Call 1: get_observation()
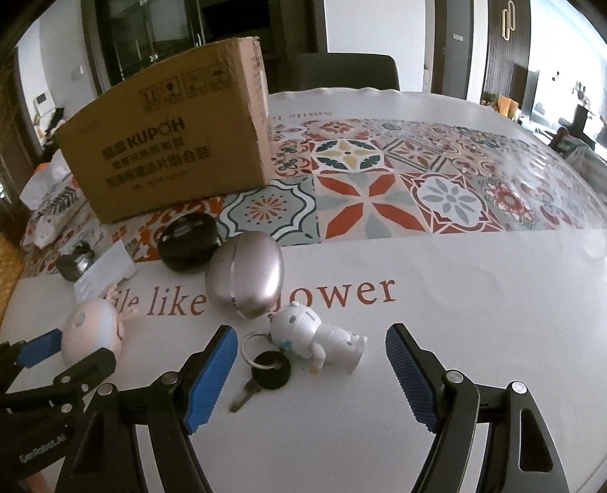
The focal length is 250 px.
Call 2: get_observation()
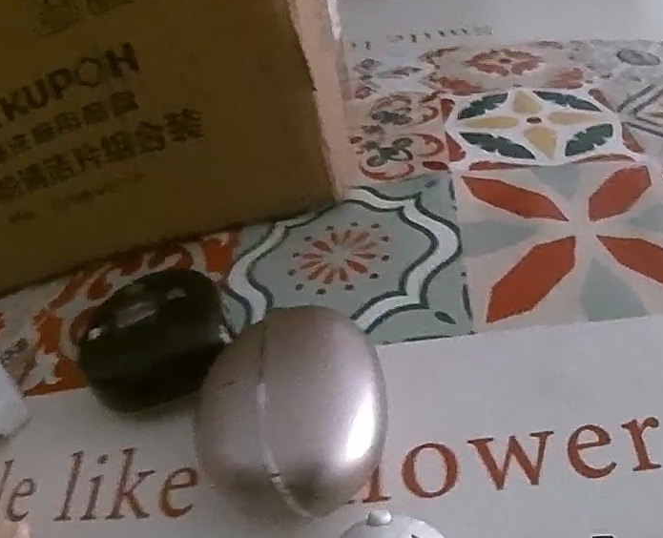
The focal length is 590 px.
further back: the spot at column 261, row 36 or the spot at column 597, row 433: the spot at column 261, row 36
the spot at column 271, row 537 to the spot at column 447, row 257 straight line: 11.6 cm
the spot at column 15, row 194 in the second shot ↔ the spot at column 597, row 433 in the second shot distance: 24.8 cm
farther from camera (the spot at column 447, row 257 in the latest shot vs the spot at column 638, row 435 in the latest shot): the spot at column 447, row 257 in the latest shot
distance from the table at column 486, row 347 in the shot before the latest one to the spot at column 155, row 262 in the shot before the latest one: 26.7 cm
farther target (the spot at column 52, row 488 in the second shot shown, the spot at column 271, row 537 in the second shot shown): the spot at column 52, row 488 in the second shot shown
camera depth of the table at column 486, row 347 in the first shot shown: 11.4 cm
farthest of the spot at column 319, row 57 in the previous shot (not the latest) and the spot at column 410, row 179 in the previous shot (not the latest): the spot at column 319, row 57 in the previous shot (not the latest)
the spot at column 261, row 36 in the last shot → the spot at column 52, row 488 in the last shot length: 16.7 cm
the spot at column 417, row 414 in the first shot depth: 6.5 cm
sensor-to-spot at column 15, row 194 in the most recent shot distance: 23.7 cm
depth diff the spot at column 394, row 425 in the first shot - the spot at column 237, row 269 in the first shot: -4.4 cm
